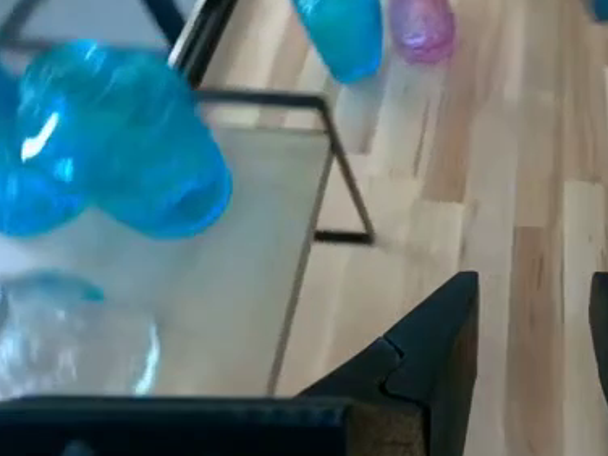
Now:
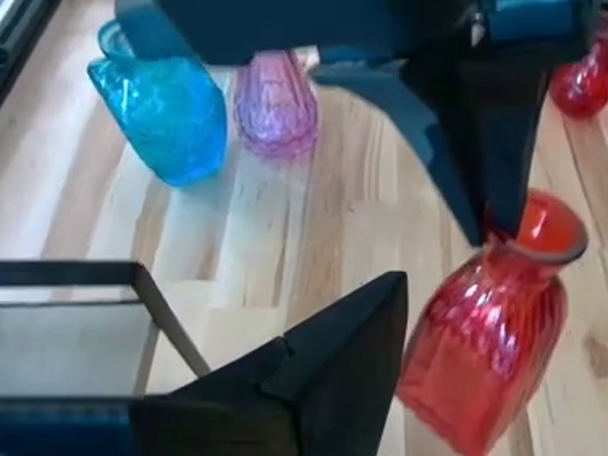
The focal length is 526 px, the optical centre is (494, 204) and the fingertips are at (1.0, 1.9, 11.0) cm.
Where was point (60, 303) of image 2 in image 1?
[271, 130]
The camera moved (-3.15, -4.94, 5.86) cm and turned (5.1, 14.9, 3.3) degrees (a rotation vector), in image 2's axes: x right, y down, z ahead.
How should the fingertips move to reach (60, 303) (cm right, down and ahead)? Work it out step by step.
Match in image 1: (271, 130)
Lens distortion: small
Without the rotation = (271, 130) rotated by (-5.1, -14.9, -3.3) degrees = (84, 189)
Parallax in y = 189 - 303 = -114 px
Pixels from centre = 189 - 204 = -15 px
Depth = (focal length * move down - pixels from centre * move ahead) / parallax = (526 * (-4.94) - (-15) * 5.86) / (-114) = (-2598.44 - (-87.9)) / (-114) = -2510.54 / (-114) = 22.0 cm
Right of the camera ≈ -18.4 cm
Down from the camera ≈ 4.2 cm
From the fingertips = (right, down, depth) - fingertips = (-18.4, 4.2, 22.0) - (1.0, 1.9, 11.0) = (-19.4, 2.3, 11.0) cm
Would the fingertips close on that exact spot? no
